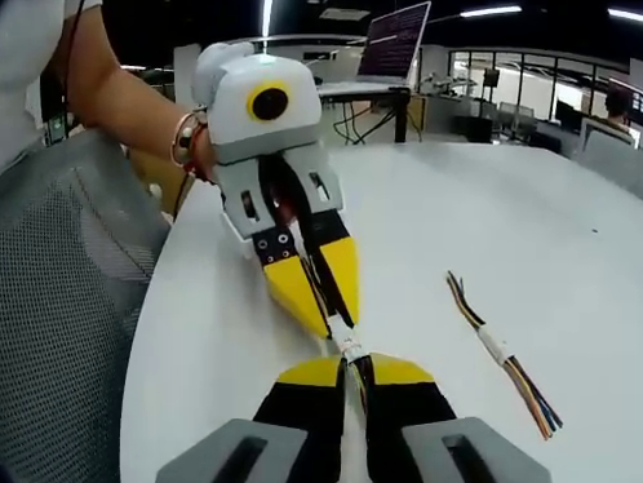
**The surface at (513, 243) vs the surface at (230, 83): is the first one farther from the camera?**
Yes

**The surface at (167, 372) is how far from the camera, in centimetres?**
Around 15.3 centimetres.

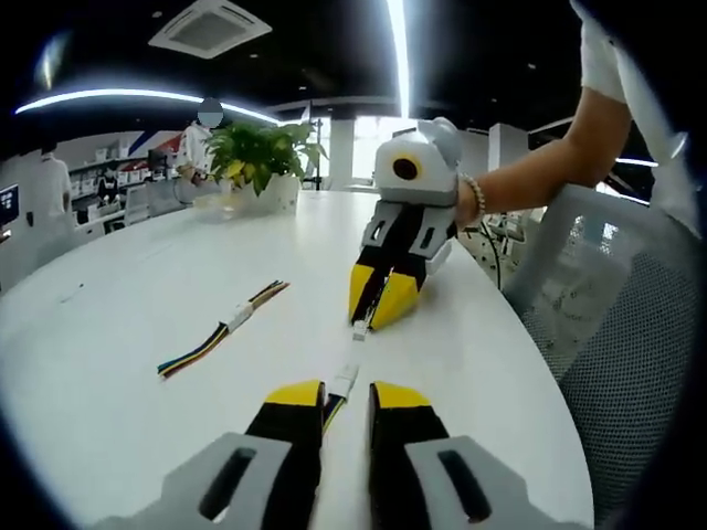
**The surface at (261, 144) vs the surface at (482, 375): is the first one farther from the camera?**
Yes

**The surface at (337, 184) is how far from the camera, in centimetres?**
Around 474.9 centimetres.

